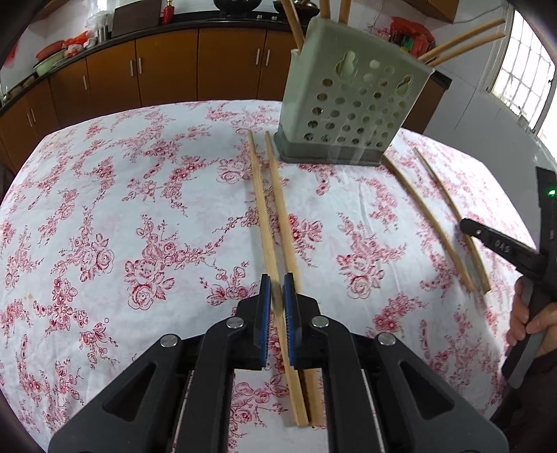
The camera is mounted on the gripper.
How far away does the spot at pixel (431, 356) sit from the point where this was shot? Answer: approx. 11.1 centimetres
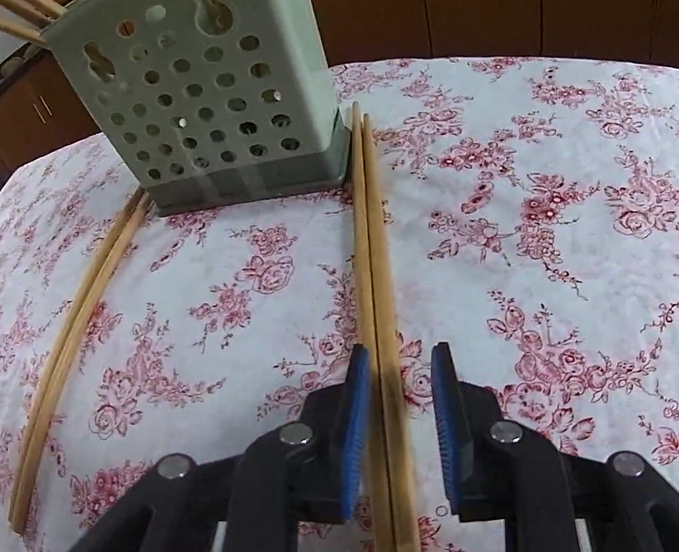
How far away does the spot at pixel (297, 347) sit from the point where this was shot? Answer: approx. 15.8 centimetres
